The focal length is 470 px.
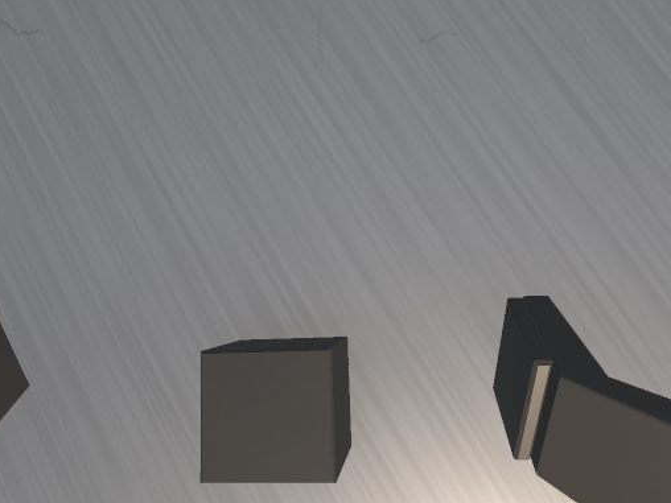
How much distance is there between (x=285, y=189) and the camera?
0.096 metres

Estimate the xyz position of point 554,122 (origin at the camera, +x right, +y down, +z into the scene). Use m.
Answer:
(0.042, -0.025, 0.088)

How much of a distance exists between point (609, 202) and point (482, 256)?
26mm

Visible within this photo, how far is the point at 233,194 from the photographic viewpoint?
0.098 m

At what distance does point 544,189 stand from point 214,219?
0.215 feet

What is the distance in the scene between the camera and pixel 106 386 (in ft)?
0.326

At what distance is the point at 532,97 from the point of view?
0.293 feet

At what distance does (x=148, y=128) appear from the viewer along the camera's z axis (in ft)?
0.336

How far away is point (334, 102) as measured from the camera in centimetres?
9.6

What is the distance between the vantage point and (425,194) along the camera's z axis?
0.300 ft

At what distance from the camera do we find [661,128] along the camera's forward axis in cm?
8.5

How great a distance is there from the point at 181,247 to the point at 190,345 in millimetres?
20

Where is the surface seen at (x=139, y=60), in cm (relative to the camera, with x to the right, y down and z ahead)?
(-4.3, -4.2, 10.4)

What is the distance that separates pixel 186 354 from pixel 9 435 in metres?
0.040
